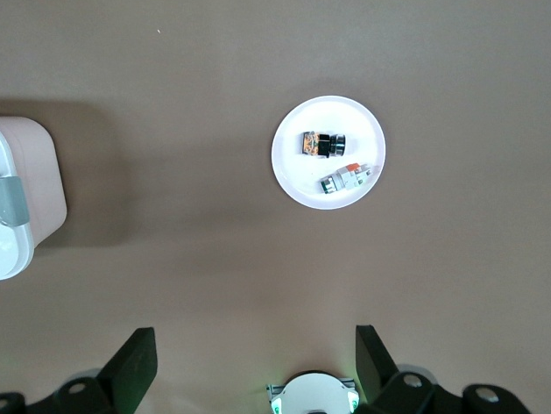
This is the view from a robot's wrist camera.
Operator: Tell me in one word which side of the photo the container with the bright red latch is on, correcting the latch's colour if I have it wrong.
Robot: Grey
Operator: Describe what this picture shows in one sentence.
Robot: Seen from above, a round white plate holds two small bottles, with part of a white lidded container at the left and dark gripper parts along the bottom edge.
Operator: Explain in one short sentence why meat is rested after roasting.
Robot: Resting lets the juices settle back into the meat, so fewer run out when it's cut.
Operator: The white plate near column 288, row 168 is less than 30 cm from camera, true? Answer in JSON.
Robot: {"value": false}
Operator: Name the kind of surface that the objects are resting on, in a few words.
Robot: A plain grey-brown surface
